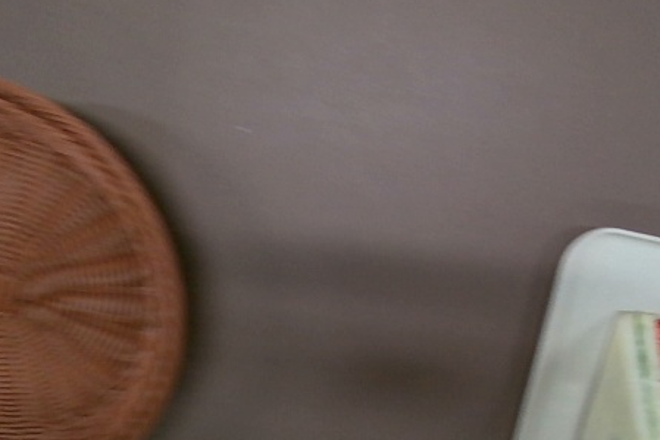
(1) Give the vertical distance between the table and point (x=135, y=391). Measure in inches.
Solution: About 1.4 inches.
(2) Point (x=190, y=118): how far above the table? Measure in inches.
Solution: About 0.0 inches.
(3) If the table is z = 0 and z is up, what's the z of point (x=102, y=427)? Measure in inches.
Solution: About 1.3 inches.
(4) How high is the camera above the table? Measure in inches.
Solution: About 16.3 inches.
